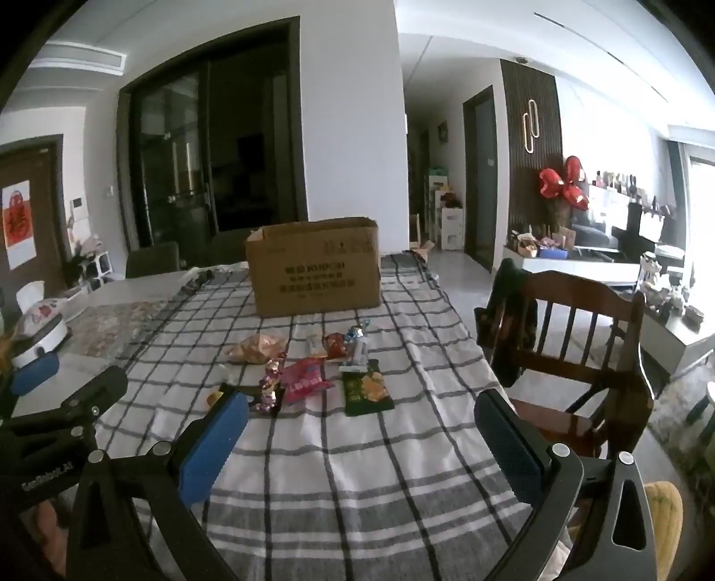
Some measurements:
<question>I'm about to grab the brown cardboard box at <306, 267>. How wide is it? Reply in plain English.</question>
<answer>Looks like 22.6 centimetres.</answer>
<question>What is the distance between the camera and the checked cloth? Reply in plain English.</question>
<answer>About 19.3 centimetres from the camera.</answer>
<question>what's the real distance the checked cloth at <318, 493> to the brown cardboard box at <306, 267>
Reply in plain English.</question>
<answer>Approximately 35.2 centimetres.</answer>
